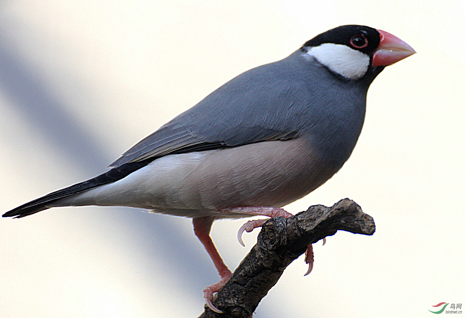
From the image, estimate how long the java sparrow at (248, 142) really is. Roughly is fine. 14 centimeters
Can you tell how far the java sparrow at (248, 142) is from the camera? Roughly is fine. 17 centimeters
